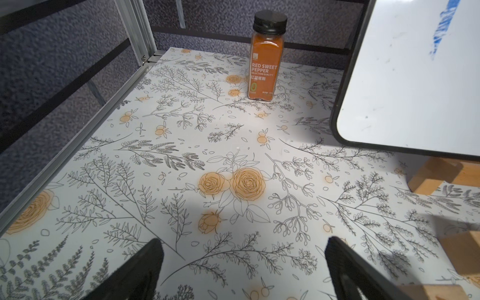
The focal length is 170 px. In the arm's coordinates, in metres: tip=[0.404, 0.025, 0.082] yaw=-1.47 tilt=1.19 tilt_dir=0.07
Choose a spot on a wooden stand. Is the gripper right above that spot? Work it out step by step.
Wooden stand: at (430, 179)
Going straight down, the gripper lands at: (238, 265)
Error right in the picture ≈ 0.209 m
Error up in the picture ≈ 0.070 m
Picture right, in the arm's axes = (cos(yaw), sin(yaw)) = (cos(-1.47), sin(-1.47)) = (0.101, -0.995)
Picture up, in the arm's axes = (-sin(yaw), cos(yaw)) = (0.995, 0.101)
Move = error right * picture right + error up * picture up = 0.209 * (0.101, -0.995) + 0.070 * (0.995, 0.101) = (0.091, -0.201) m
Goal = tip + move = (0.404, 0.025) + (0.091, -0.201) = (0.495, -0.176) m
Length of the move = sqrt(0.091^2 + (-0.201)^2) = 0.221 m
Lined up (within 0.02 m)? 0.221 >= 0.02, so no
